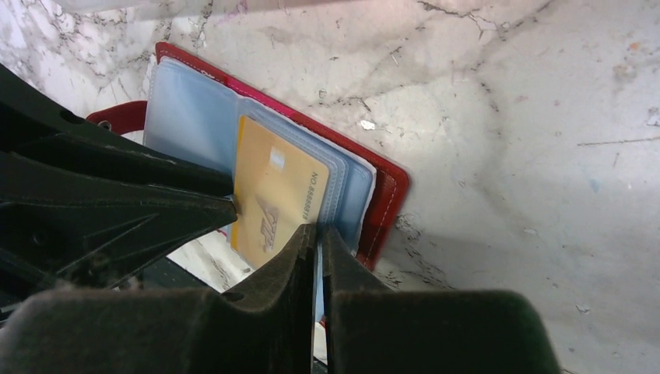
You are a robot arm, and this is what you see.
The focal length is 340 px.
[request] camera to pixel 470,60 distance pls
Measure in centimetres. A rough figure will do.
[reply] 10 cm, roughly.
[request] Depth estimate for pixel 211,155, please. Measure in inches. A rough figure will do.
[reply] The depth is 7 in.
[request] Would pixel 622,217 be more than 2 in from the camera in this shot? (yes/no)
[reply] Yes.
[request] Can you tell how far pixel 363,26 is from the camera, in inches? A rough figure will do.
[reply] 5 in from the camera.
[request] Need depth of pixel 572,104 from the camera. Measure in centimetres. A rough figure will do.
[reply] Around 9 cm.
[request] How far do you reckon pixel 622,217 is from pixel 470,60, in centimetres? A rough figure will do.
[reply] Roughly 6 cm in a straight line.
